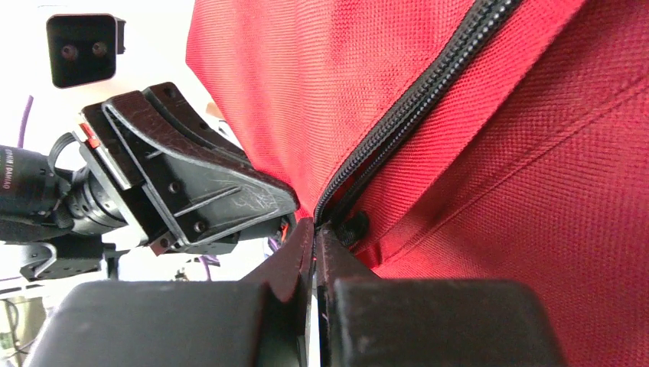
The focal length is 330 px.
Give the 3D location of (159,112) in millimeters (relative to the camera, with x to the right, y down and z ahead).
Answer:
(-100, -47, 204)

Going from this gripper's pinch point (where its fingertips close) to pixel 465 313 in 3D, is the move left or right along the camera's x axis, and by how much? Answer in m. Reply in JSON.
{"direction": "right", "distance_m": 0.017}

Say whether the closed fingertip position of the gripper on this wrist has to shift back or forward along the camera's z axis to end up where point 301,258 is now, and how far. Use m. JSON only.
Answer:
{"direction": "back", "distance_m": 0.053}

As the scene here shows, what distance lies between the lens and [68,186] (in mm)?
230

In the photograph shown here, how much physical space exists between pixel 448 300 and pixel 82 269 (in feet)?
1.115

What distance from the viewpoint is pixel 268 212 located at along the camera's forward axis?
0.199 m

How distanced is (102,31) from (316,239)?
185 mm

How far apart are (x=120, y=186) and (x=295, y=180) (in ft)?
0.348

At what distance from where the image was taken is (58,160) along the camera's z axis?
224mm

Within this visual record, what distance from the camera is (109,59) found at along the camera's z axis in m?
0.204

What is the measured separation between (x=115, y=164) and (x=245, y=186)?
7.4cm

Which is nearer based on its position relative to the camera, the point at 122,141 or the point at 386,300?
the point at 386,300

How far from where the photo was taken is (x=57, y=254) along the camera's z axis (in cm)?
25.6

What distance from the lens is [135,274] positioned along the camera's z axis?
1.437 feet

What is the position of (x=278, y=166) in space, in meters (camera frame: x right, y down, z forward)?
(-0.023, -0.012, 0.184)

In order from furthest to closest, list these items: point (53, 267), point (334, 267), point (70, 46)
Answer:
point (53, 267), point (70, 46), point (334, 267)

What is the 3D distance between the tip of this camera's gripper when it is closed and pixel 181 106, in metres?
0.129

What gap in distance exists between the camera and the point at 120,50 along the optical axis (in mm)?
211

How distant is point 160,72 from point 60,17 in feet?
1.389

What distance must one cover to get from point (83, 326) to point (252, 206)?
17.0 cm

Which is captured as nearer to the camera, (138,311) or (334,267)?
(138,311)

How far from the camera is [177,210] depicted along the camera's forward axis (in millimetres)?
203

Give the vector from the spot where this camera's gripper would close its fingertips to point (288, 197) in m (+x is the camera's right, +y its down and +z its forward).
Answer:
(-0.015, -0.012, 0.040)

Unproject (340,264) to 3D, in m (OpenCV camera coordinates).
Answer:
(0.006, 0.021, 0.092)

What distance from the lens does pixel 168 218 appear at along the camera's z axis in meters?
0.203

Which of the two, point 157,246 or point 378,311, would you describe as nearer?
point 378,311

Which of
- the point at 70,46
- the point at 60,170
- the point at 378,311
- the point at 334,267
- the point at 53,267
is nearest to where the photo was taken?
the point at 378,311
